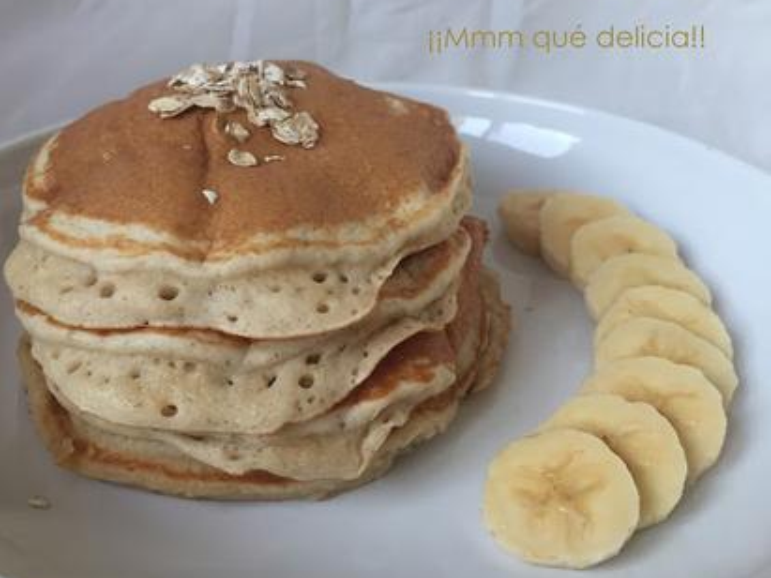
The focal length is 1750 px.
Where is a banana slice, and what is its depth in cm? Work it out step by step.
Pixel: (561, 500)
Edge pixels: (486, 486), (638, 515)
Span in the image = sqrt((638 - 486)**2 + (515 - 486)**2) = 155 px
Actual span ~ 3.4 cm
Depth = focal length * actual span / span in the image = 1750 * 3.4 / 155 = 38.4 cm
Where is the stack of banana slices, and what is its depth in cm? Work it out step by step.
Pixel: (623, 391)
Edge pixels: (593, 563), (631, 214)
Span in the image = sqrt((631 - 593)**2 + (563 - 214)**2) = 351 px
Actual span ~ 8.1 cm
Depth = focal length * actual span / span in the image = 1750 * 8.1 / 351 = 40.4 cm
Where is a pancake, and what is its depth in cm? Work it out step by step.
Pixel: (252, 282)
Edge pixels: (19, 316), (481, 252)
Span in the image = sqrt((481 - 19)**2 + (316 - 252)**2) = 466 px
Actual span ~ 10.4 cm
Depth = focal length * actual span / span in the image = 1750 * 10.4 / 466 = 39.1 cm
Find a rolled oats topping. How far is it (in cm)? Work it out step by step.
Pixel: (246, 96)
Edge pixels: (169, 83), (317, 124)
Span in the image = sqrt((317 - 169)**2 + (124 - 83)**2) = 154 px
Actual span ~ 3.8 cm
Depth = focal length * actual span / span in the image = 1750 * 3.8 / 154 = 43.2 cm
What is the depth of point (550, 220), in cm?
48.3
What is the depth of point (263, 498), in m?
0.398
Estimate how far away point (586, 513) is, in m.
0.377
